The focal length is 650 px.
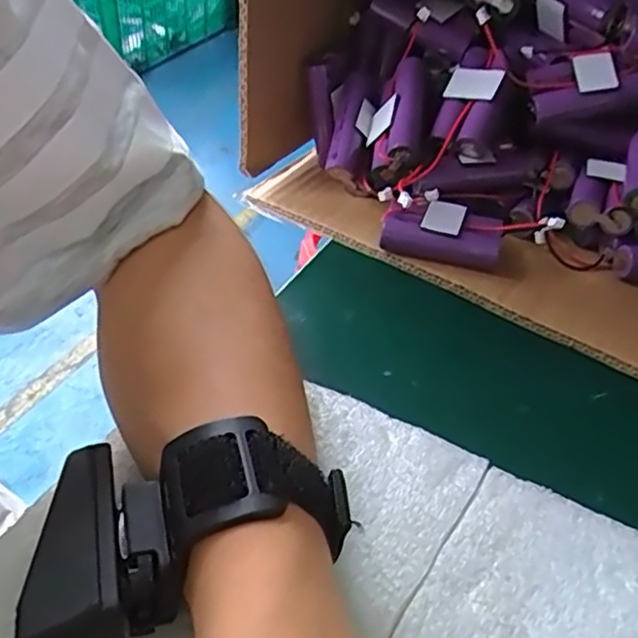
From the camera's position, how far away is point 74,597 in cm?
17.6

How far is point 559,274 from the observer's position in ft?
1.22

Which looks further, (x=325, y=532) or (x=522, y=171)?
(x=522, y=171)

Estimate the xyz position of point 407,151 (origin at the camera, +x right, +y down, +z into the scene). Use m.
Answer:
(0.048, -0.090, 0.360)

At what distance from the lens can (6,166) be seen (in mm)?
227

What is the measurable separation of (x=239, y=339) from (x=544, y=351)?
0.17 meters

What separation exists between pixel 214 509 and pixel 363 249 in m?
0.23

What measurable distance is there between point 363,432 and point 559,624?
103 millimetres

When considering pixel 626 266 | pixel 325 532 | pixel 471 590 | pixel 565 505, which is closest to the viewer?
pixel 325 532

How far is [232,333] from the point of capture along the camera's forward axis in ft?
0.80

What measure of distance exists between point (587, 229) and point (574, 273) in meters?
0.03

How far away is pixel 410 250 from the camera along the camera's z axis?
368mm

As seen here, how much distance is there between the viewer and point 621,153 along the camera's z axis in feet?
1.29

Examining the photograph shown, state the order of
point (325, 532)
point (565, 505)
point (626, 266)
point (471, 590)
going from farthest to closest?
point (626, 266) → point (565, 505) → point (471, 590) → point (325, 532)

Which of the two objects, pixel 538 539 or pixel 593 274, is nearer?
pixel 538 539

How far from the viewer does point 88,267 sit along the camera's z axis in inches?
10.24

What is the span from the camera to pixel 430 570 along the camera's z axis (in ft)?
0.74

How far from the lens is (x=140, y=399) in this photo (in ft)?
0.76

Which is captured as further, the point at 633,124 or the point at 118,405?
the point at 633,124

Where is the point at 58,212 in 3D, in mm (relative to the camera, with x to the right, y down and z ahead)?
(-96, -39, 250)

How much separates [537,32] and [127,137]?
0.939ft

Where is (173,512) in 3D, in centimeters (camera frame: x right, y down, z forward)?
(-4.3, 5.7, 19.2)

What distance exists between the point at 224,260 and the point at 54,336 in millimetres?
1179
